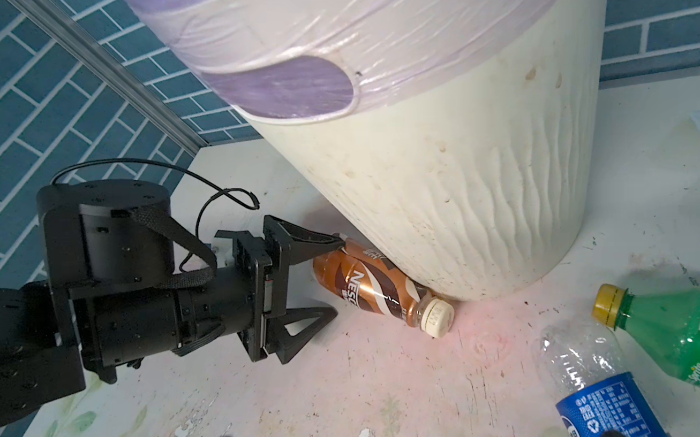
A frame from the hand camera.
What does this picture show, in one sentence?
A black gripper is positioned at a brown drink bottle beside a pale lined bin, with two more plastic bottles off to the right.

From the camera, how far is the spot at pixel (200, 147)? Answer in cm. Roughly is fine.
88 cm

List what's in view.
Black gripper, lined bin, brown bottle, clear bottle, green bottle, blue brick-pattern wall

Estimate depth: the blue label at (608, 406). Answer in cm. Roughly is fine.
20 cm

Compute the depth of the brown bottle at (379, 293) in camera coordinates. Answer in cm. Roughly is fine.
34 cm

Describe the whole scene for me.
A black robotic gripper reaches in from the left toward a brown bottle lying against the base of a cream bin with a thin purplish liner. A clear bottle with a blue label and a green bottle with a yellow cap are at the right on the same worn white surface. Blue brick-pattern walls with pale lines are behind.

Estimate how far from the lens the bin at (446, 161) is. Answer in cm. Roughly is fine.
19 cm

